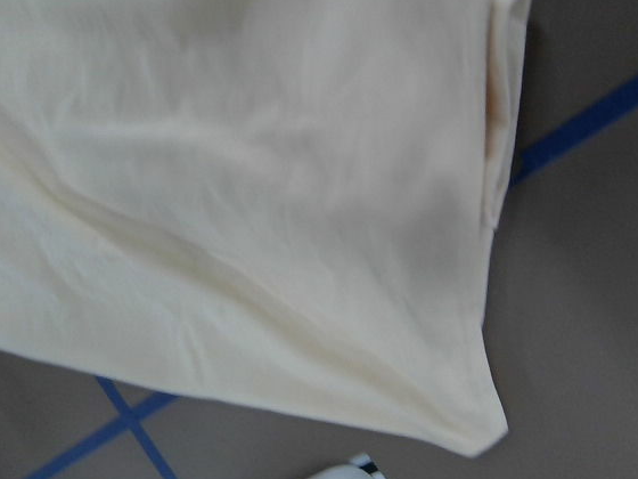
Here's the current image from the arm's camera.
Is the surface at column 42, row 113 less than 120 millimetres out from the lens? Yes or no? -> No.
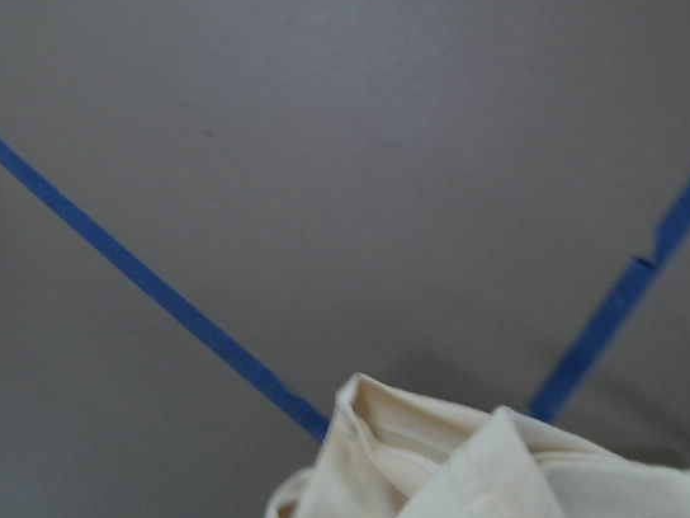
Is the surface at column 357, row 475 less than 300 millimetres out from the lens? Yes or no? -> Yes.
